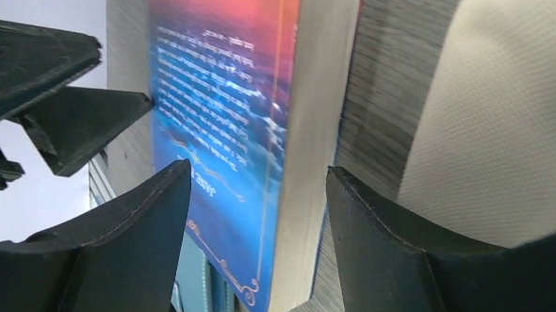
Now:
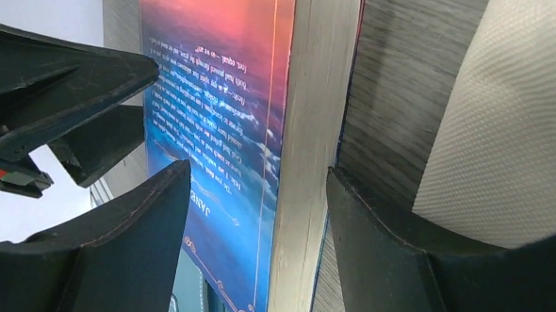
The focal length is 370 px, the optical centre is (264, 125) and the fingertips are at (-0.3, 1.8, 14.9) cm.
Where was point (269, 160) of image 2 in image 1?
[275, 133]
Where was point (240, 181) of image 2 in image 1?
[246, 157]
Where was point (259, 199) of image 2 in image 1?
[265, 172]
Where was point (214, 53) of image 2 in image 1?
[221, 35]
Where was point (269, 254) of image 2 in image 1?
[274, 225]
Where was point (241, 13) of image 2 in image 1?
out of view
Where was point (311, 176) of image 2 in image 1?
[314, 151]
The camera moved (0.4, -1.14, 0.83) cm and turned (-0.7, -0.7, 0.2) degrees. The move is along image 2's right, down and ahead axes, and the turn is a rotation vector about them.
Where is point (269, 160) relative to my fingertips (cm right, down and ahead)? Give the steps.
Match in image 1: (275, 133)
Lens distortion: small
Without the rotation = (275, 133) rotated by (0.7, 0.7, -0.2) degrees = (280, 128)
Parallax in y = 128 − 160 = -32 px
Pixels from centre = 128 − 125 = 3 px
Depth = (focal length × move down − pixels from centre × move ahead) ÷ parallax = (370 × (-1.14) − 3 × 0.83) ÷ (-32) = (-421.8 − 2.49) ÷ (-32) = -424.29 ÷ (-32) = 13.3 cm
Right of the camera = (x − centre x) × depth ÷ focal length = (269 − 264) × 13.3 ÷ 370 = 0.2 cm
Down from the camera = (y − centre y) × depth ÷ focal length = (160 − 125) × 13.3 ÷ 370 = 1.3 cm
From the fingertips = (right, down, depth) − fingertips = (0.2, 1.3, 13.3) − (-0.3, 1.8, 14.9) = (0.5, -0.5, -1.6) cm
If I closed now, would that point be between the fingertips? maybe
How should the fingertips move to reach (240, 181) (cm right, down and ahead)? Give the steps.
Match in image 1: (246, 157)
Lens distortion: small
Without the rotation = (246, 157) rotated by (0.7, 0.7, -0.2) degrees = (251, 152)
Parallax in y = 152 − 181 = -29 px
Pixels from centre = 152 − 125 = 27 px
Depth = (focal length × move down − pixels from centre × move ahead) ÷ parallax = (370 × (-1.14) − 27 × 0.83) ÷ (-29) = (-421.8 − 22.41) ÷ (-29) = -444.21 ÷ (-29) = 15.3 cm
Right of the camera = (x − centre x) × depth ÷ focal length = (240 − 264) × 15.3 ÷ 370 = -1.0 cm
Down from the camera = (y − centre y) × depth ÷ focal length = (181 − 125) × 15.3 ÷ 370 = 2.3 cm
From the fingertips = (right, down, depth) − fingertips = (-1.0, 2.3, 15.3) − (-0.3, 1.8, 14.9) = (-0.7, 0.5, 0.4) cm
If I closed now, would that point be between the fingertips? yes
